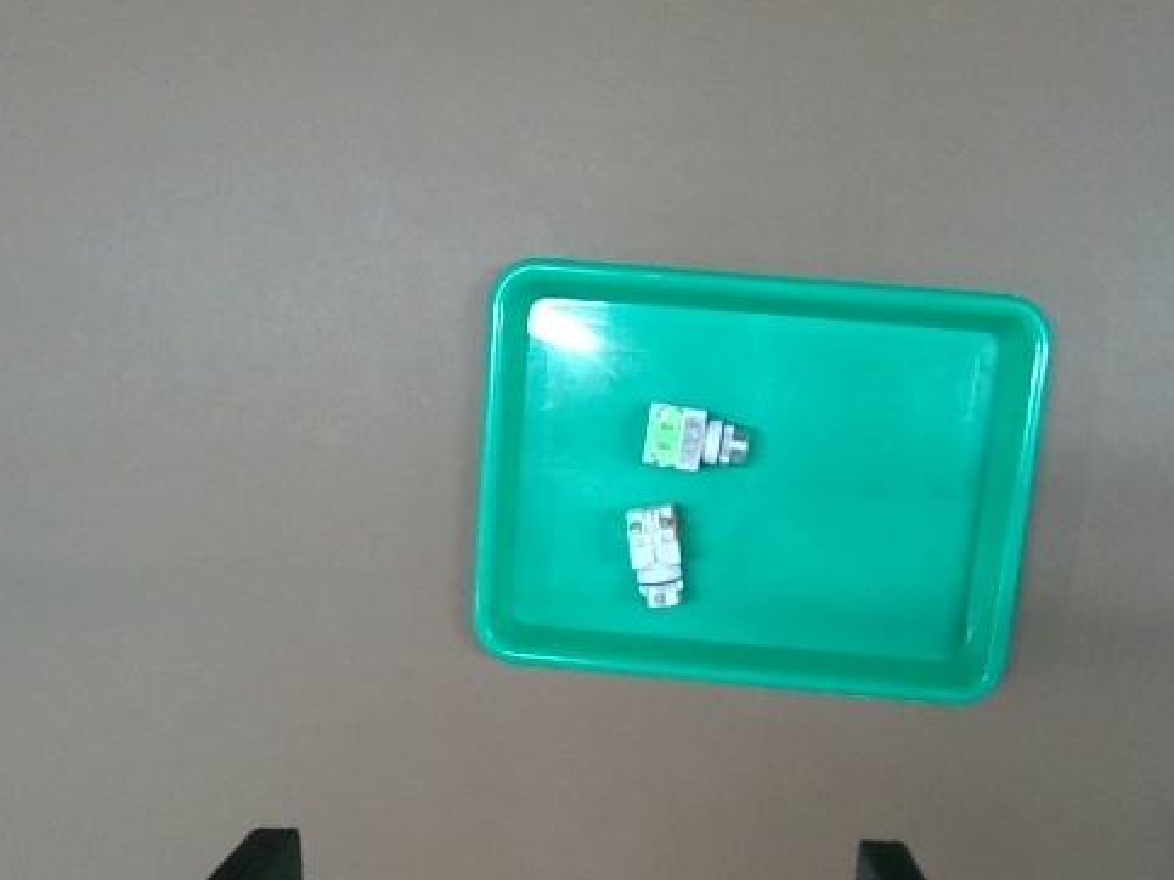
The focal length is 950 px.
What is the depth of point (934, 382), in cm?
58.9
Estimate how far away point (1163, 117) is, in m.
0.557
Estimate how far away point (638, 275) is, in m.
0.566
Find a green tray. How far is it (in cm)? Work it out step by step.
Location: (856, 553)
Opposite edges: (482, 456), (1026, 503)
Size in pixels = sqrt((1026 - 482)^2 + (503 - 456)^2) = 546 px
True size: about 33.8 cm
Distance from the camera = focal length * true size / size in pixels = 950 * 33.8 / 546 = 58.8 cm
